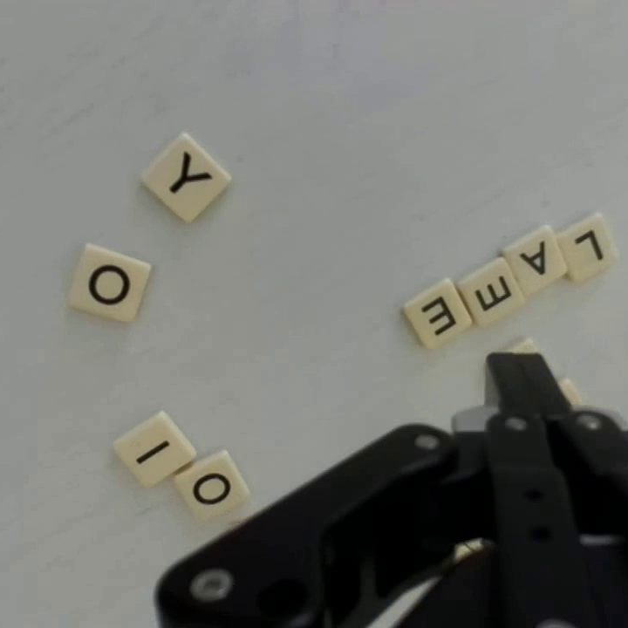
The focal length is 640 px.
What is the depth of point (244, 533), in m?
0.10
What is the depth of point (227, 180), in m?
0.19
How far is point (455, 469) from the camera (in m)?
0.12
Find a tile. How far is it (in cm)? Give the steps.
Location: (535, 262)
Edge pixels: (524, 236), (550, 283)
Apparent span = sqrt((550 - 524)**2 + (283 - 236)**2) = 54 px
Physical span ~ 1.9 cm
Distance from the camera = focal length * physical span / apparent span = 640 * 1.9 / 54 = 22.5 cm
